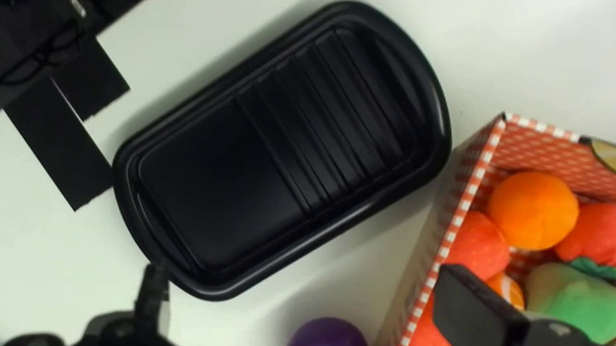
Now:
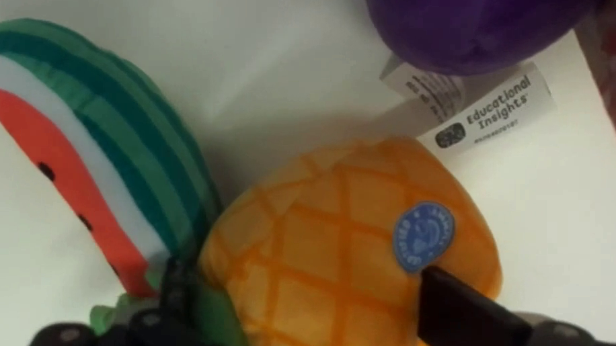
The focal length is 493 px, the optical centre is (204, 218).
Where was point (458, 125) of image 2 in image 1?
out of view
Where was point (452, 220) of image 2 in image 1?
out of view
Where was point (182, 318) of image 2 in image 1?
on the gripper
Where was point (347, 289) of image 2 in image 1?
out of view
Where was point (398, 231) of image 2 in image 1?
out of view
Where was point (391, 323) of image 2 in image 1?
out of view
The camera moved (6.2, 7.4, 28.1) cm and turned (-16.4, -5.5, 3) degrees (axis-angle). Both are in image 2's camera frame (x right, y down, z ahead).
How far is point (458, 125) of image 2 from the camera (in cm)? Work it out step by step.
In image 1: out of view, so can't triangulate
Depth ≈ 18.1 cm
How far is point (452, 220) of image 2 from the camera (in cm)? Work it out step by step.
In image 1: out of view, so can't triangulate
Depth ≈ 15.6 cm
